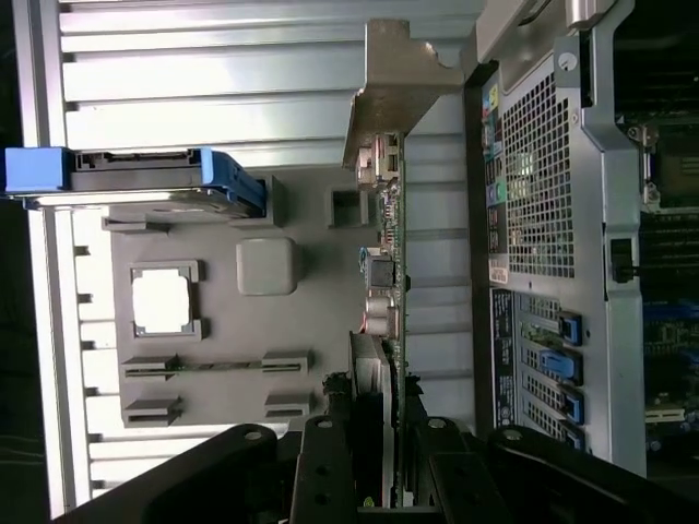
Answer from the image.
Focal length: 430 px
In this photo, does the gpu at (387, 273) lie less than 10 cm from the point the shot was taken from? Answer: No
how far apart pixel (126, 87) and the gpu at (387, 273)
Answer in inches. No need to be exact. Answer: Approx. 13 in
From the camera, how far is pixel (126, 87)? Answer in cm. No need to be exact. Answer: Approx. 36 cm
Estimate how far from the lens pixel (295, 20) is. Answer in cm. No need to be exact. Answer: Approx. 35 cm
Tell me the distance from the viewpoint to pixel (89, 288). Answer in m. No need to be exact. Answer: Approx. 0.36 m
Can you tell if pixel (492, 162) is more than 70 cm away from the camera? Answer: No
